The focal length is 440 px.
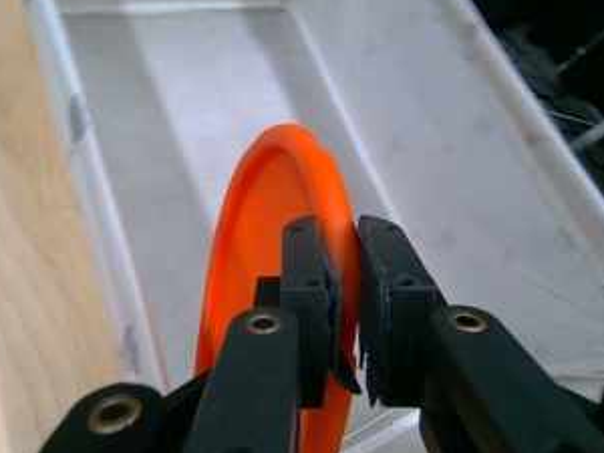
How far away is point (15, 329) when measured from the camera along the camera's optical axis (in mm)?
303

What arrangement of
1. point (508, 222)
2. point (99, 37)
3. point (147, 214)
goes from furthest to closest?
1. point (99, 37)
2. point (147, 214)
3. point (508, 222)

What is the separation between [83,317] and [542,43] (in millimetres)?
2134

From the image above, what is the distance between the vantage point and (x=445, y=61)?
0.348 m

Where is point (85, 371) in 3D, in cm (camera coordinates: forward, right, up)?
(30.6, -15.2, -10.2)

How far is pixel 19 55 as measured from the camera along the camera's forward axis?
1.252 feet

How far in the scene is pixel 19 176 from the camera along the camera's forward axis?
343 millimetres

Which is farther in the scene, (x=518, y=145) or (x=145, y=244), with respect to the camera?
(x=145, y=244)

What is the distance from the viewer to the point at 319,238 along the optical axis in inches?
3.98

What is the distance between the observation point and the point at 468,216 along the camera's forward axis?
36.5 centimetres

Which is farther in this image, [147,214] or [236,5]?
[236,5]

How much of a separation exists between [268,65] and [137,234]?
233 millimetres

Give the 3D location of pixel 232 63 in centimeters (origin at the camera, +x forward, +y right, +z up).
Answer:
(45.2, -7.2, 17.0)

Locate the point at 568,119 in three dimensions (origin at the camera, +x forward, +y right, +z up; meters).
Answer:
(1.742, 1.074, 0.429)

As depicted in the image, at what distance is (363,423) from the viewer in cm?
35.2

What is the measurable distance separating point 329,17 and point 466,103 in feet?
0.664

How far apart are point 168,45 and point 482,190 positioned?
0.330 metres

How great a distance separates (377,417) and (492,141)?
23.7cm

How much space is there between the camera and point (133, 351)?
0.511 ft

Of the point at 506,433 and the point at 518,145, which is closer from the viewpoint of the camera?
the point at 506,433

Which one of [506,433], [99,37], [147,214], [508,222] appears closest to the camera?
[506,433]

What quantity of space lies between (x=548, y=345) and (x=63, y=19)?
50.7 cm

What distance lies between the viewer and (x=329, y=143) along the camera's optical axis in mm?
453
